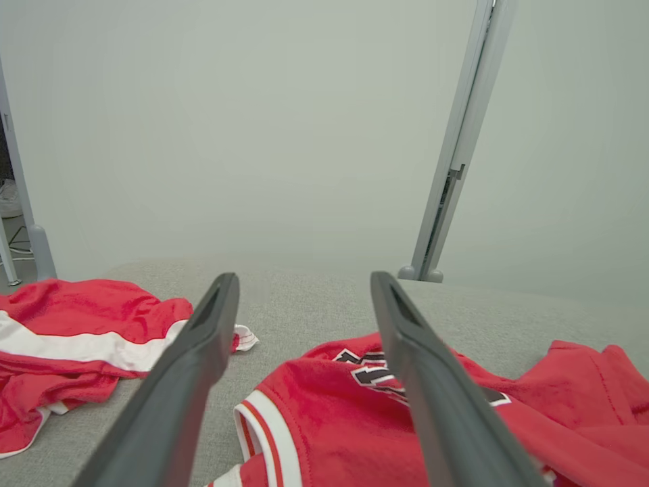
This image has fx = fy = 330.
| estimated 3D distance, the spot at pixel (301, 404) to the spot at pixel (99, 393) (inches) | 6 |
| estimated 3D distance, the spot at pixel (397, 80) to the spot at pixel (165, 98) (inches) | 19 |
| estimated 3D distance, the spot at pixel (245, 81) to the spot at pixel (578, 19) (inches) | 25 |
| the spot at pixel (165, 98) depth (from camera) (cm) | 68 |
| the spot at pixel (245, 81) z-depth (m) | 0.67 |
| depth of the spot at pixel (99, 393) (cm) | 23 |
